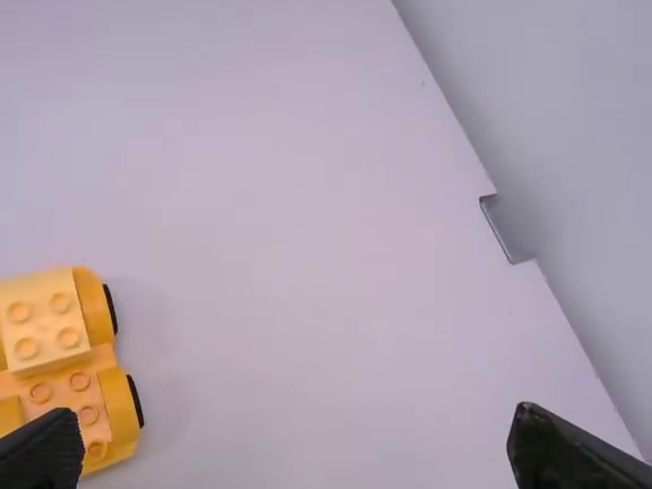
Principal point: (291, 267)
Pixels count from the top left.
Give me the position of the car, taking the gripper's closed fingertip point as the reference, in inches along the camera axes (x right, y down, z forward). [-4.2, -0.3, 3.6]
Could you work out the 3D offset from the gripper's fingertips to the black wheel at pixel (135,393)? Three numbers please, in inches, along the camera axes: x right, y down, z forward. [-3.0, 1.0, 4.7]
